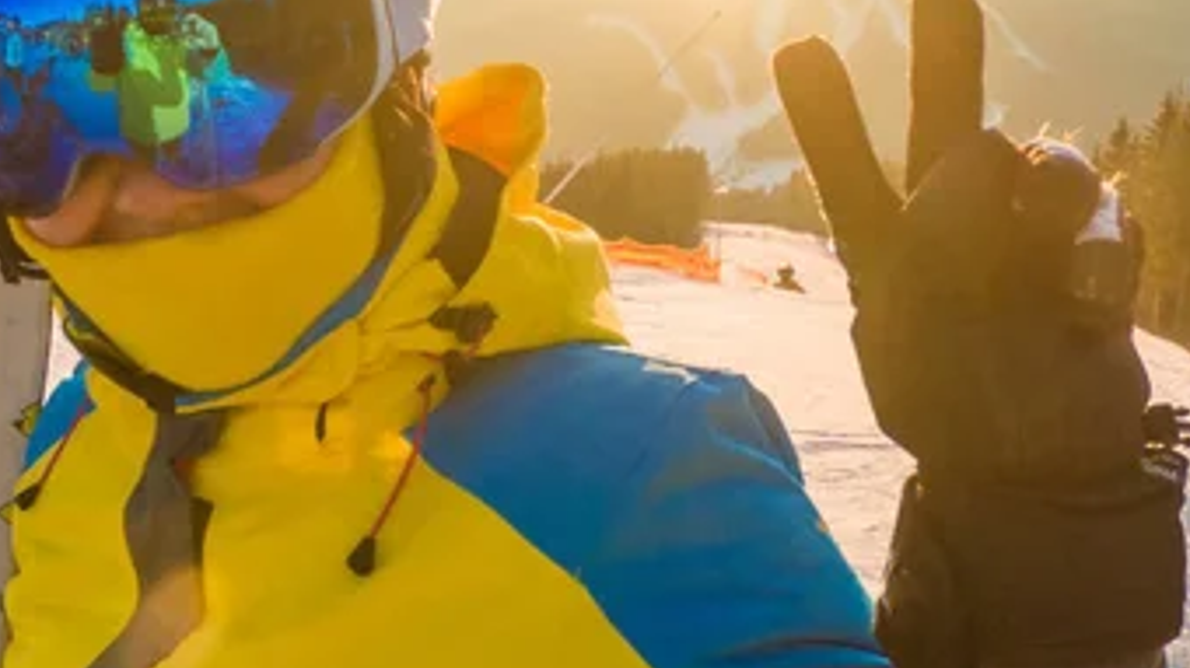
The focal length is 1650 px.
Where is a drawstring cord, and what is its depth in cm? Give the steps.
Position in the image: (418, 435)
Edges: (351, 571), (477, 302)
Size in pixels = sqrt((477 - 351)^2 + (571 - 302)^2) = 297 px
Real size: about 13.7 cm
Depth = focal length * real size / size in pixels = 1650 * 13.7 / 297 = 76.1 cm
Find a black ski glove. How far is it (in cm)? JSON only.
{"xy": [995, 372], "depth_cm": 55.5}
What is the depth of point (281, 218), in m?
0.754
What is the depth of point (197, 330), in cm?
75.4
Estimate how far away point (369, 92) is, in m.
0.792
